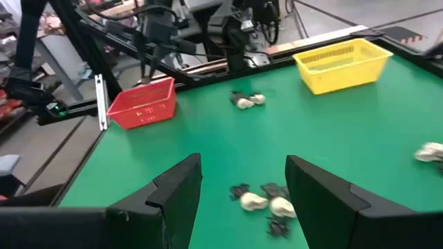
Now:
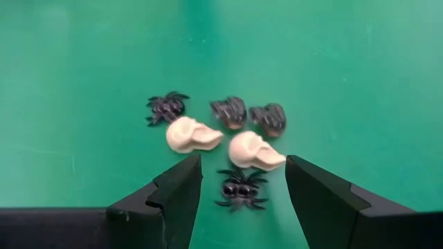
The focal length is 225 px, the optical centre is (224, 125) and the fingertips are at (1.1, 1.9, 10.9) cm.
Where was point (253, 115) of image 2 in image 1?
[282, 190]
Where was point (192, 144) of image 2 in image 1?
[253, 204]
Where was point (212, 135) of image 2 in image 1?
[262, 199]
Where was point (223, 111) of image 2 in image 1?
[267, 188]
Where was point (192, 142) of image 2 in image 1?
[253, 203]
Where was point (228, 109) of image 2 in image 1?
[269, 187]
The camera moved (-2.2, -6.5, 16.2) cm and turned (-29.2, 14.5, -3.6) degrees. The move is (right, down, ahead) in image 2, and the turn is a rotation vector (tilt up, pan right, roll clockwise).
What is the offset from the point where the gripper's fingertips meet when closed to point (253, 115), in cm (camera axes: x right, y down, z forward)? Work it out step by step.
Same point in image 1: (282, 190)
Lens distortion: small
Corrected for the turn = (282, 190) rotated by (29.2, -14.5, 3.6) degrees = (222, 74)
Parallax in y = 74 - 115 = -41 px
Pixels from centre = 74 - 125 = -51 px
Depth = (focal length * move down - pixels from centre * move ahead) / parallax = (225 * (-6.5) - (-51) * 16.2) / (-41) = (-1462.5 - (-826.2)) / (-41) = -636.3 / (-41) = 15.5 cm
Right of the camera = (x - centre x) * depth / focal length = (253 - 224) * 15.5 / 225 = 2.0 cm
Down from the camera = (y - centre y) * depth / focal length = (115 - 125) * 15.5 / 225 = -0.7 cm
Offset = (right, down, depth) - fingertips = (2.0, -0.7, 15.5) - (1.1, 1.9, 10.9) = (0.9, -2.6, 4.6) cm
Between the fingers? no
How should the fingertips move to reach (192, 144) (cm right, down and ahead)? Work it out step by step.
Same point in image 1: (253, 204)
Lens distortion: small
Corrected for the turn = (253, 204) rotated by (29.2, -14.5, 3.6) degrees = (193, 85)
Parallax in y = 85 - 144 = -59 px
Pixels from centre = 85 - 125 = -40 px
Depth = (focal length * move down - pixels from centre * move ahead) / parallax = (225 * (-6.5) - (-40) * 16.2) / (-59) = (-1462.5 - (-648)) / (-59) = -814.5 / (-59) = 13.8 cm
Right of the camera = (x - centre x) * depth / focal length = (192 - 224) * 13.8 / 225 = -2.0 cm
Down from the camera = (y - centre y) * depth / focal length = (144 - 125) * 13.8 / 225 = 1.2 cm
Offset = (right, down, depth) - fingertips = (-2.0, 1.2, 13.8) - (1.1, 1.9, 10.9) = (-3.1, -0.7, 2.9) cm
Between the fingers? no
